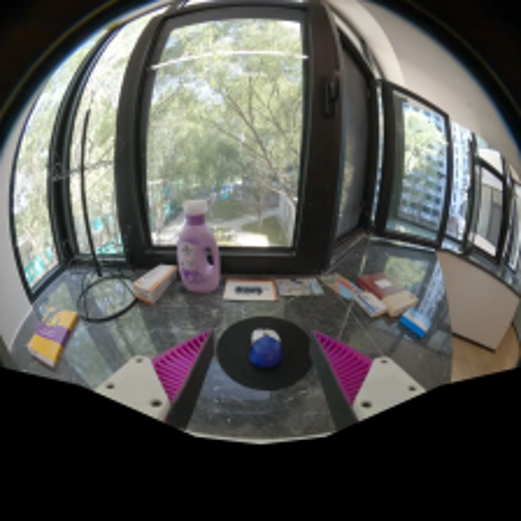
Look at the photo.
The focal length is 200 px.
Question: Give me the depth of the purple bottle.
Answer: 57.8 cm

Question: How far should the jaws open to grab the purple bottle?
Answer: 11.5 cm

